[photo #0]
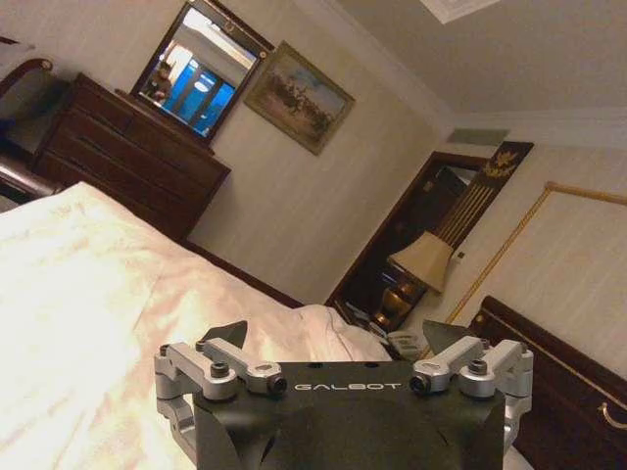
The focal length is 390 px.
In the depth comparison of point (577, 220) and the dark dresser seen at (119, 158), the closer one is point (577, 220).
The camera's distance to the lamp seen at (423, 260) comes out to 2.5 m.
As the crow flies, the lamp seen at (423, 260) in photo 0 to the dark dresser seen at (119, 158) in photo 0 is 2.2 m.
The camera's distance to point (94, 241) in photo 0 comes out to 1.1 m.
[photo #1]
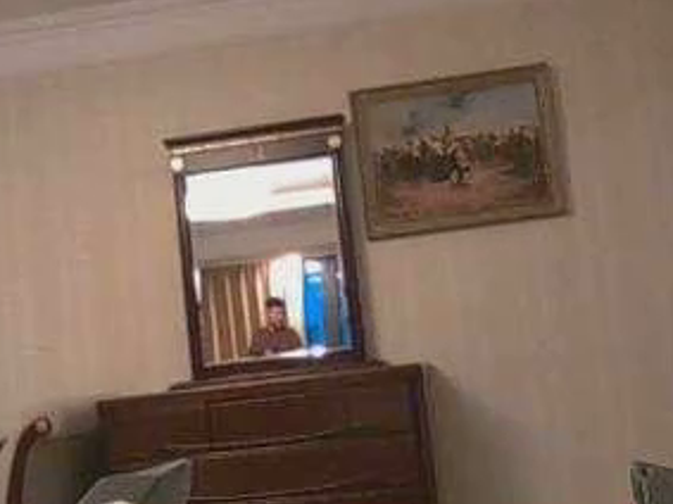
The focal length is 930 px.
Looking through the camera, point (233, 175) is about 3.6 m away.
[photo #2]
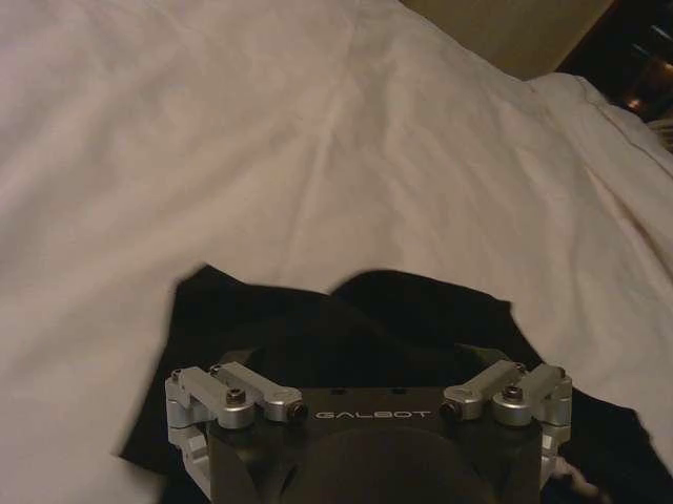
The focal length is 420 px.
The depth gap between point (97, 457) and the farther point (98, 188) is 0.1 m.
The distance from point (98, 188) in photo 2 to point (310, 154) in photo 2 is 0.2 m.
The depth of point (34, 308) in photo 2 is 0.2 m.
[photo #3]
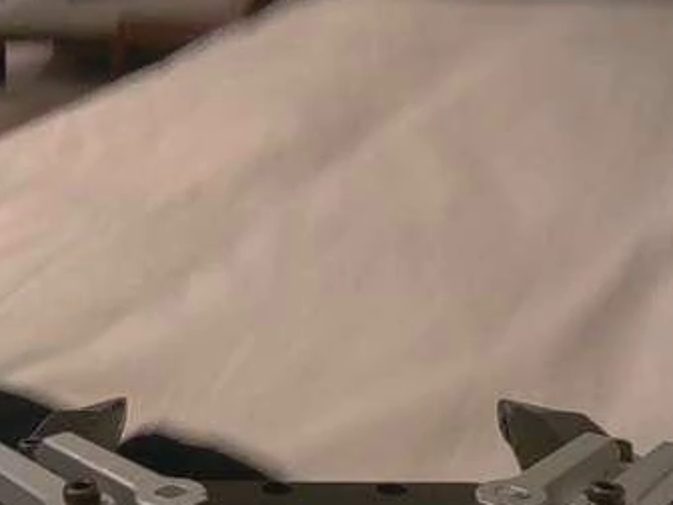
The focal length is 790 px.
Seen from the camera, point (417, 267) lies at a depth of 0.5 m.
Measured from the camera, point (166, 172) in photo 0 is 2.7 m away.
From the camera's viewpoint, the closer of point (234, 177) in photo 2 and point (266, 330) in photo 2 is point (266, 330) in photo 2.
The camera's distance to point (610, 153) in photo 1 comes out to 3.5 m.
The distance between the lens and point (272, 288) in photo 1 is 3.6 m.
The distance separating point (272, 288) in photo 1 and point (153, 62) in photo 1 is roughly 1.0 m.
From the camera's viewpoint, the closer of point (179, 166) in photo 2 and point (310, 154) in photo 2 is point (179, 166) in photo 2.
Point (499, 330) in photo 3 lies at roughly 0.5 m from the camera.
